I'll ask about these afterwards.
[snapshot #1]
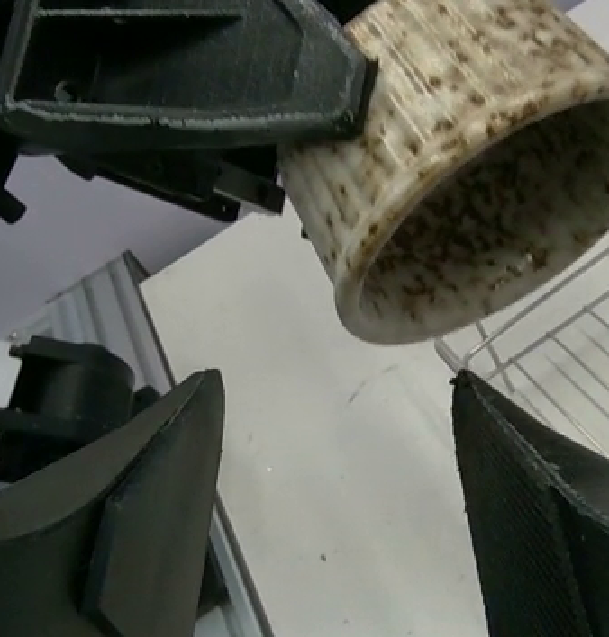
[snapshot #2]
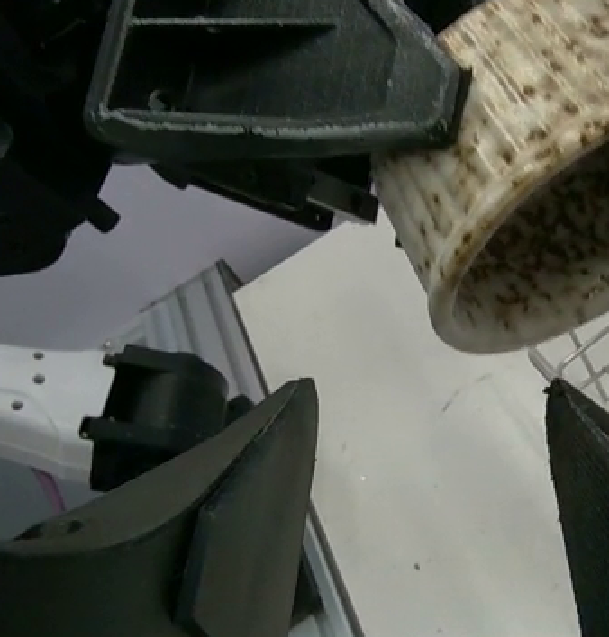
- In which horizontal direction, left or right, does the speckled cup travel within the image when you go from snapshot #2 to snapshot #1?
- left
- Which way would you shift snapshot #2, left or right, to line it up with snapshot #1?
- left
